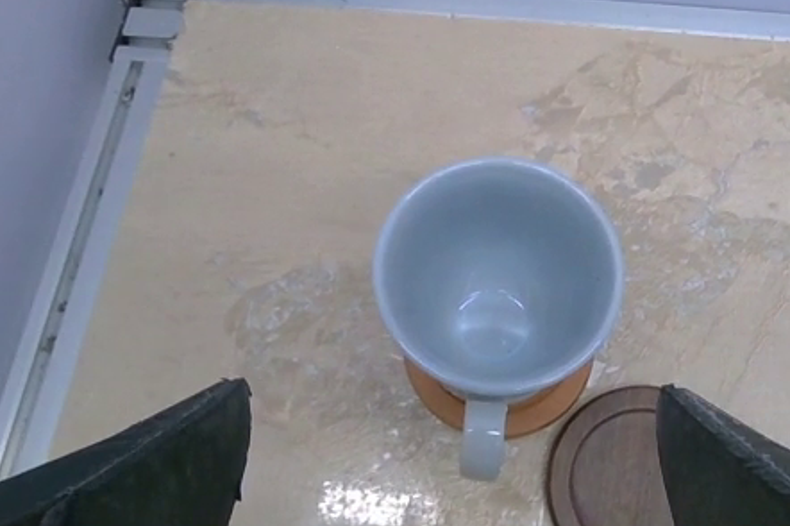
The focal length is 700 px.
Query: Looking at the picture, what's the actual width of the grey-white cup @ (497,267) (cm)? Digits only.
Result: 8.1
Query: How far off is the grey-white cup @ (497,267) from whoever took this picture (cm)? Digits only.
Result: 27.5
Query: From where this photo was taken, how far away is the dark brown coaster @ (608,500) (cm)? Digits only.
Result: 30.4
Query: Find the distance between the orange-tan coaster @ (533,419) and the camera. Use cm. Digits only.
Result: 31.5
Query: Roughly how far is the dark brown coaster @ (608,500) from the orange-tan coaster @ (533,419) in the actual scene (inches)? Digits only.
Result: 1.9
